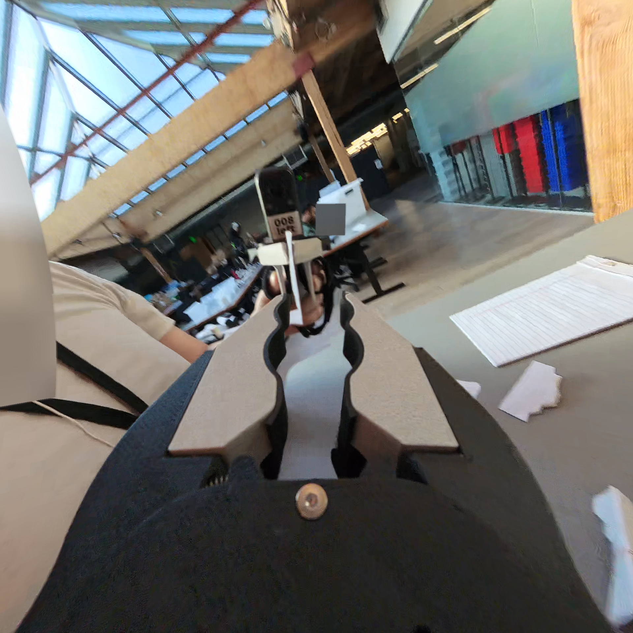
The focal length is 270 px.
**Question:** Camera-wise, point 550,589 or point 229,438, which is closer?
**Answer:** That's point 550,589.

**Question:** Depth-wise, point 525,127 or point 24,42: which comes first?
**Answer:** That's point 525,127.

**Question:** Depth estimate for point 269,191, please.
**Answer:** Close to 0.306 meters.

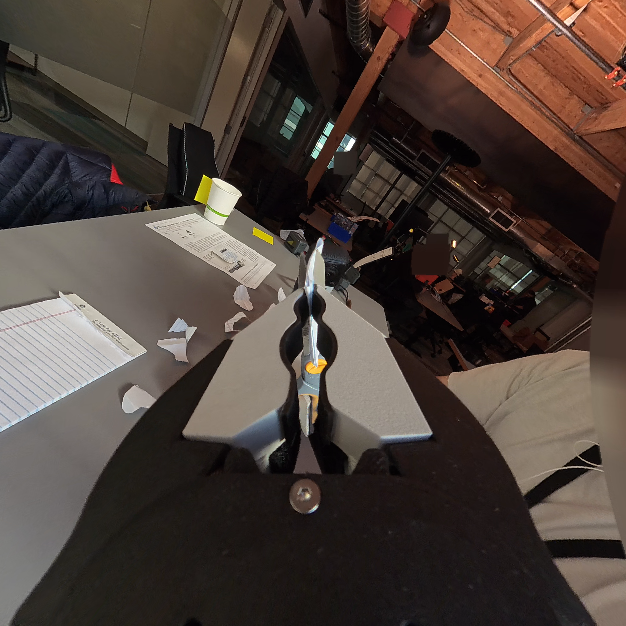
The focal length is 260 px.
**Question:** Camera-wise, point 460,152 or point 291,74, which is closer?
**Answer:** That's point 460,152.

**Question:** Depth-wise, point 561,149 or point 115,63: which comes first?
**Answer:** That's point 115,63.

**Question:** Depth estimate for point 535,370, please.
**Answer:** Close to 0.394 meters.

